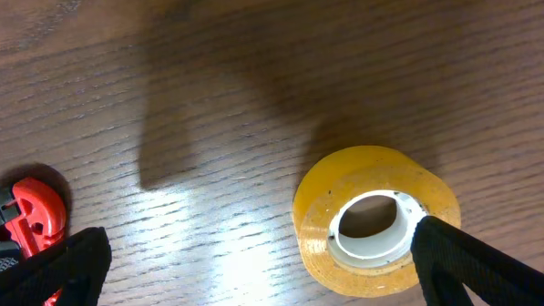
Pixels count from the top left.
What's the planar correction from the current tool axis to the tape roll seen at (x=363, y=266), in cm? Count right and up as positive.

4.2, -1.7

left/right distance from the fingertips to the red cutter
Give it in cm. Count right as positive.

-8.8

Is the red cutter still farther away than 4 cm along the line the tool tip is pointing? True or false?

false

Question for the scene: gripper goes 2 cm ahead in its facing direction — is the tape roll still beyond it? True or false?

false

